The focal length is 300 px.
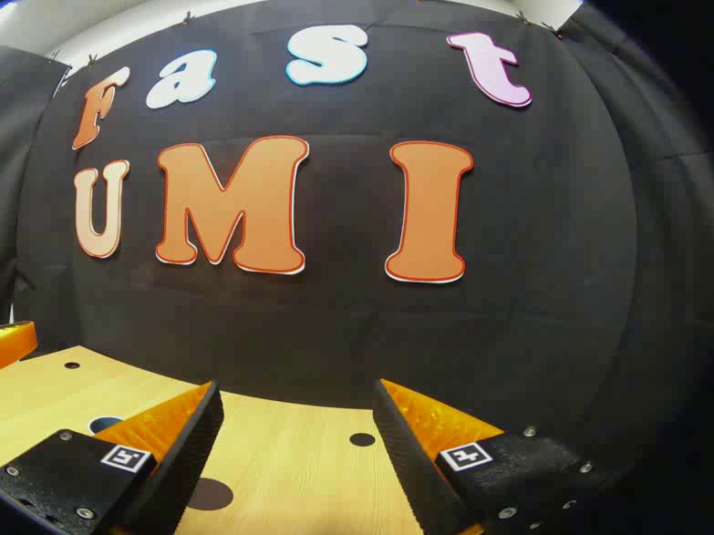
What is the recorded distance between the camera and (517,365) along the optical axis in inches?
22.37

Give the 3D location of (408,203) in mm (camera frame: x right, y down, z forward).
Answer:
(99, -133, 533)

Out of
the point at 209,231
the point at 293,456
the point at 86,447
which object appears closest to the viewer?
the point at 86,447

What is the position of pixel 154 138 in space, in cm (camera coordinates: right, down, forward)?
(-48.5, -37.6, 53.4)

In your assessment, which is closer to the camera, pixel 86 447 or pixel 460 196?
pixel 86 447

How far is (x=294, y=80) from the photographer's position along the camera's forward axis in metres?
0.504

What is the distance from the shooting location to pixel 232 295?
0.588 meters

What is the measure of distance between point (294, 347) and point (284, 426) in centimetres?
21.0

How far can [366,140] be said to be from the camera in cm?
52.1

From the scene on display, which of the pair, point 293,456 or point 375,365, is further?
point 375,365

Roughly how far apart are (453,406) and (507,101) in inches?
30.58

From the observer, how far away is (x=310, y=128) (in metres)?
0.522

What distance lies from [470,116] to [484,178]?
151 millimetres

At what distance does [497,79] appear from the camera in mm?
466

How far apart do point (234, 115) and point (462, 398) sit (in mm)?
893

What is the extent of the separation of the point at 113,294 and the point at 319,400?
65.0 centimetres

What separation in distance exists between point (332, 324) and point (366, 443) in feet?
1.002

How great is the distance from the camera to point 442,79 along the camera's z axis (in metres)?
0.486

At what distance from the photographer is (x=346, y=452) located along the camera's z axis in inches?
18.77

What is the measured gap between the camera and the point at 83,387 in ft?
1.410

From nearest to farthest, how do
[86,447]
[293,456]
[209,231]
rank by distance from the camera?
1. [86,447]
2. [293,456]
3. [209,231]

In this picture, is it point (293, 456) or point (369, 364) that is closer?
point (293, 456)

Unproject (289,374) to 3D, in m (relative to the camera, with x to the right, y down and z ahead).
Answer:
(-0.143, 0.277, 0.615)
